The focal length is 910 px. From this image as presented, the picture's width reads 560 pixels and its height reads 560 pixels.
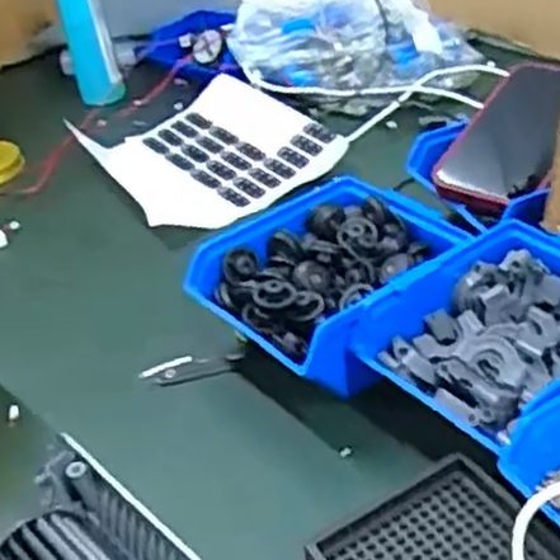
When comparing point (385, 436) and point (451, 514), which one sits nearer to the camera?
point (451, 514)

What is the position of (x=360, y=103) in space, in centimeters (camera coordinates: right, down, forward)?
(7.4, -16.2, 82.5)

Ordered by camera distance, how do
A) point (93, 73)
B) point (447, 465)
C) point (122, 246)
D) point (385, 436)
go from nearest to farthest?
point (447, 465) → point (385, 436) → point (122, 246) → point (93, 73)

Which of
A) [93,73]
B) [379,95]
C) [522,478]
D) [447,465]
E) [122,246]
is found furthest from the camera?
[93,73]

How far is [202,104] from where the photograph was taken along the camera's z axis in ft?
2.78

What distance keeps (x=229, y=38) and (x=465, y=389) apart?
1.676ft

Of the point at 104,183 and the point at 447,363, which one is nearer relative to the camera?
the point at 447,363

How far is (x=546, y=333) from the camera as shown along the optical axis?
0.48 metres

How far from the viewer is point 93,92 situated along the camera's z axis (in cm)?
98.2

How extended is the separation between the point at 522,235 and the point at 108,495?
0.860 feet

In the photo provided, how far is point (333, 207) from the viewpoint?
1.853 feet

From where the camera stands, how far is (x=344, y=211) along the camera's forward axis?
1.839ft

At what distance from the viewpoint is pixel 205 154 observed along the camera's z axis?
785 millimetres

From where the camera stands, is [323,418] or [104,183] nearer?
[323,418]

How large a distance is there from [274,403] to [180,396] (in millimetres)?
67

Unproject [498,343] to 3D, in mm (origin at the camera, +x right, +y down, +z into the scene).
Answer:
(118, 34, 480)

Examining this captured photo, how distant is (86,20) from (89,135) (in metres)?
0.14

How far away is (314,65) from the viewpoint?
32.99 inches

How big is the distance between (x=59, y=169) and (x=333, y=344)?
1.234ft

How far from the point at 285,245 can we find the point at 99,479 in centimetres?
19.7

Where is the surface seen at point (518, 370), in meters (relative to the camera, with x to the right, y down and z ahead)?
(0.126, 0.048, 0.469)

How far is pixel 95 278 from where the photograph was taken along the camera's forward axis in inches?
25.60

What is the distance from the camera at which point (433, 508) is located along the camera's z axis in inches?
16.61
